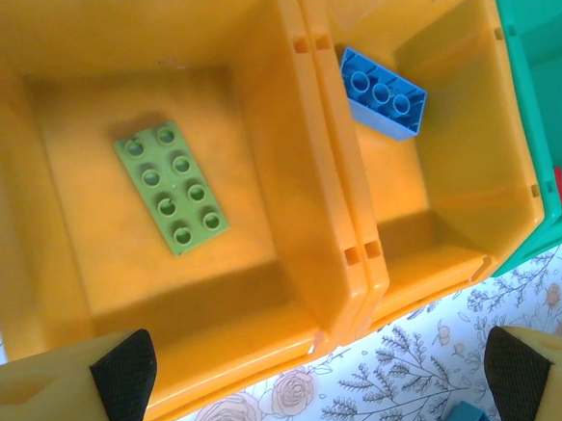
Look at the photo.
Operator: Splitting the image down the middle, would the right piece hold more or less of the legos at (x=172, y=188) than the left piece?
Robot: Less
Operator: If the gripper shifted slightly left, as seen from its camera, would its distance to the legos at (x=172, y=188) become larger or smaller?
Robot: Smaller
